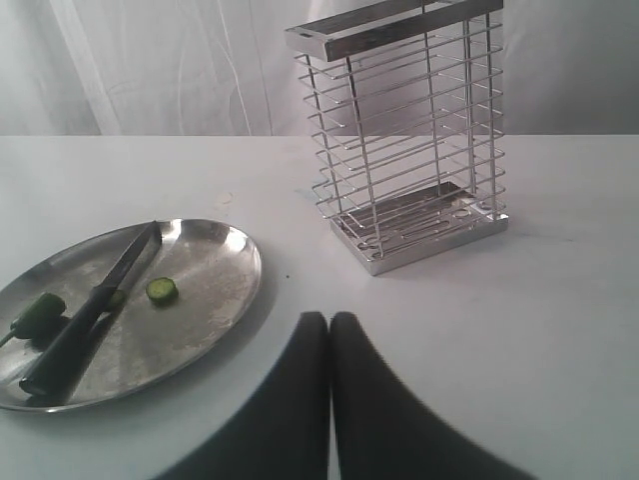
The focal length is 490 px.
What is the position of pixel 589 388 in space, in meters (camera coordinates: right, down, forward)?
(0.179, 0.111, 0.330)

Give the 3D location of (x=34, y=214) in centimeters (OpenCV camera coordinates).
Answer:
(-40.9, -0.8, 71.3)

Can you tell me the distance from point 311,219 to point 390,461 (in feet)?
1.810

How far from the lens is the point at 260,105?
0.907 metres

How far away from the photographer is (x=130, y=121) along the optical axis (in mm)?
1035

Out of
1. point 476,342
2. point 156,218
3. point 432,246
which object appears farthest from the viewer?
point 156,218

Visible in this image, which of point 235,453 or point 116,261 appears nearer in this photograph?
point 235,453

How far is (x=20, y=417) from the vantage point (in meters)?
0.374

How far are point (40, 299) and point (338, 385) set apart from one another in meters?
0.453

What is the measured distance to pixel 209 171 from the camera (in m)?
0.803

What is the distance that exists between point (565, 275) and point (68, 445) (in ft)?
1.376

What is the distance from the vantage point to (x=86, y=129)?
1.086m

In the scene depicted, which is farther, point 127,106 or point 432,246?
point 127,106

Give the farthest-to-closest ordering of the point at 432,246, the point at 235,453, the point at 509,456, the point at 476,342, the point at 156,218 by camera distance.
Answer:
the point at 156,218 > the point at 432,246 > the point at 476,342 > the point at 509,456 > the point at 235,453

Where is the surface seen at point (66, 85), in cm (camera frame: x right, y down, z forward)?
(-53.0, -28.3, 104.3)

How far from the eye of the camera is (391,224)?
558 mm

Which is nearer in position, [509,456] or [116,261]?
[509,456]

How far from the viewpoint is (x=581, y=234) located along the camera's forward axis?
50.0 centimetres

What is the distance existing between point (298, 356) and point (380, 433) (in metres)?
0.027

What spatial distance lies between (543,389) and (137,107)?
3.020 feet

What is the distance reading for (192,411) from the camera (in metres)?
0.363

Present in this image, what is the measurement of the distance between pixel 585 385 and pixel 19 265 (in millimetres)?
582

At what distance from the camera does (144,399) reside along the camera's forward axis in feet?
1.246
